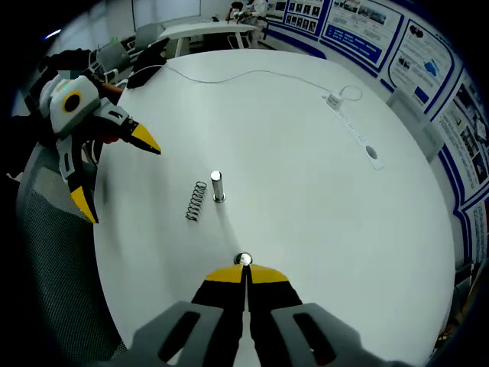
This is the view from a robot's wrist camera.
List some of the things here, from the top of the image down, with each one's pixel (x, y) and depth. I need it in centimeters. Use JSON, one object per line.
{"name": "white power adapter", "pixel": [335, 101], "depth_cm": 33.6}
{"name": "white power strip", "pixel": [367, 149], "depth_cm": 30.7}
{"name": "white table", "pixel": [257, 164], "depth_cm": 24.8}
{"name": "black metal spring", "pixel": [194, 208], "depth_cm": 20.4}

